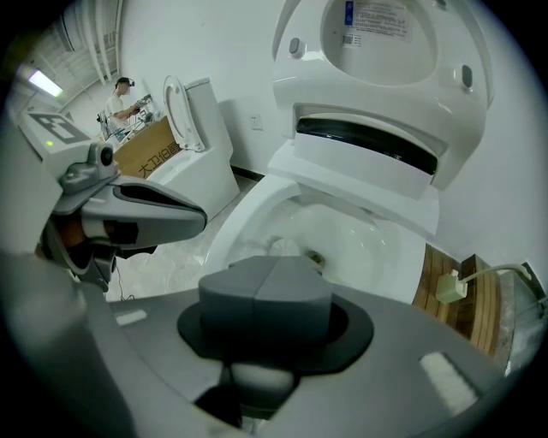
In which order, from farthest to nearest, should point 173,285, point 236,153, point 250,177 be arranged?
point 250,177, point 236,153, point 173,285

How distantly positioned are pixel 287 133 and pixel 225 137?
0.49 metres

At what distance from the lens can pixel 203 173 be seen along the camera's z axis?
0.60 metres

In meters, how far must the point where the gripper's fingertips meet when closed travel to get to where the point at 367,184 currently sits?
0.24

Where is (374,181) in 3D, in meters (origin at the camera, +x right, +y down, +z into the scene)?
(0.186, -0.066, 0.207)

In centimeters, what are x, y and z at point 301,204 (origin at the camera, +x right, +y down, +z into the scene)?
(7.4, -3.7, 37.9)

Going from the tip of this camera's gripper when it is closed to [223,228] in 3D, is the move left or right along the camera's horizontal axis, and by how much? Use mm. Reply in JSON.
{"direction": "left", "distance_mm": 100}

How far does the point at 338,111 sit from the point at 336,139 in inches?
2.28

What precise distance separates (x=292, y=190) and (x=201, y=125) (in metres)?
0.54

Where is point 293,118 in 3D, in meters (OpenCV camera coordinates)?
(0.036, -0.216, 0.243)

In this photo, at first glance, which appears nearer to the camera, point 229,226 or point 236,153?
point 229,226

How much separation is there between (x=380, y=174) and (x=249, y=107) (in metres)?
0.63

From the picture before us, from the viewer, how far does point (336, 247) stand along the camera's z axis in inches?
13.97

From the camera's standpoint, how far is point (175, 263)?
2.135ft

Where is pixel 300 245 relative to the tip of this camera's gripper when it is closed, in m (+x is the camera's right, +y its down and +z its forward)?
(0.084, 0.039, 0.297)

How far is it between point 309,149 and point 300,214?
7.36 inches

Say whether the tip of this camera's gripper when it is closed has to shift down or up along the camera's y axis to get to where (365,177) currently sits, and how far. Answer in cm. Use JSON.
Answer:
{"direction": "up", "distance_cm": 12.8}

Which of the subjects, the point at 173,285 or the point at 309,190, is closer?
the point at 309,190

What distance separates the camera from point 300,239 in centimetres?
39.8

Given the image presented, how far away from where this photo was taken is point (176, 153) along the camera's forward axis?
29.65 inches

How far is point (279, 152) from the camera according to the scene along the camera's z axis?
12.41 inches

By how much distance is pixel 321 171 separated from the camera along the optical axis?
0.26m

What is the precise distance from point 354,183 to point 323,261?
28.0 cm

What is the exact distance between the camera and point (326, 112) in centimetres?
20.9

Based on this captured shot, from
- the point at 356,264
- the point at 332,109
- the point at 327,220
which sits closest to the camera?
the point at 332,109

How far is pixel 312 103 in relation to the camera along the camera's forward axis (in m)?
0.20
